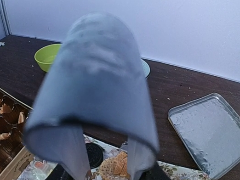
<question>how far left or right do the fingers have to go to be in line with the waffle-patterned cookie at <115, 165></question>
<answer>right 1.4 cm</answer>
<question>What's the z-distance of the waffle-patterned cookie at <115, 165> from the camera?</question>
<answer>21.8 cm</answer>
